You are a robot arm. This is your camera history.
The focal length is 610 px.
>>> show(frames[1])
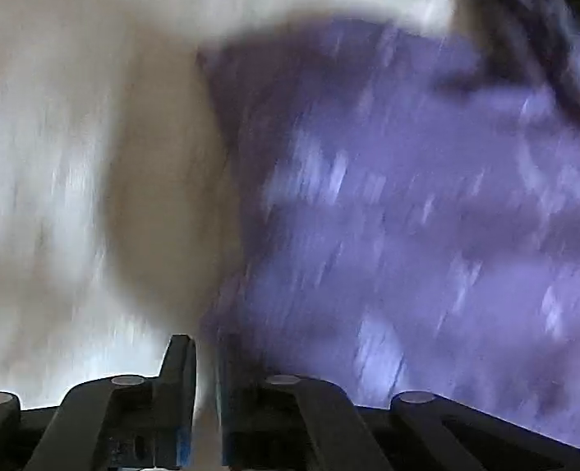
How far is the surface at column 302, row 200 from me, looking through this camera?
218mm

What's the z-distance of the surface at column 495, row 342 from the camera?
222mm

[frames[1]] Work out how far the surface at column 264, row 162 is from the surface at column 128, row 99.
64mm

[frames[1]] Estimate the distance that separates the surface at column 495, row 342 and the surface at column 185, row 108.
153mm

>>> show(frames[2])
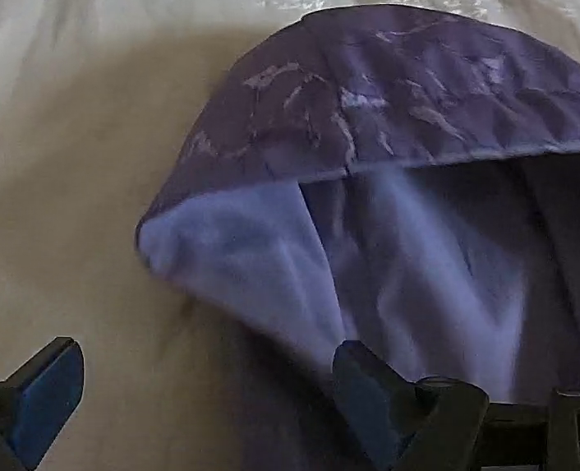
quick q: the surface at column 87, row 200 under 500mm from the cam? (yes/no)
yes

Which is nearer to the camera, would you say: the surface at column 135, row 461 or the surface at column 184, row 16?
the surface at column 135, row 461

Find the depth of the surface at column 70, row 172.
245mm

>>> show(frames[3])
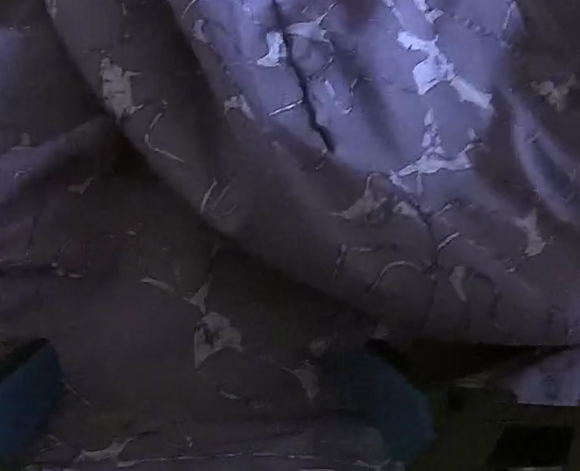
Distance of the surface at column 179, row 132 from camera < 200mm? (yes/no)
yes

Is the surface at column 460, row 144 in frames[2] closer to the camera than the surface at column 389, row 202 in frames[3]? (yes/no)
no

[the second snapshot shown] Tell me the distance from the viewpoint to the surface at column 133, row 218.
236mm

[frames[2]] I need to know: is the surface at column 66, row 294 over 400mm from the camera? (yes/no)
no

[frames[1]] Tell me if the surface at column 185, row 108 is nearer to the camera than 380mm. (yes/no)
yes

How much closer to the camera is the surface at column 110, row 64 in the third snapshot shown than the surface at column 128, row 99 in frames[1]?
67mm

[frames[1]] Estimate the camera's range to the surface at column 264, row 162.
220mm

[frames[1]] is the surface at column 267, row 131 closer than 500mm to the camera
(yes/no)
yes

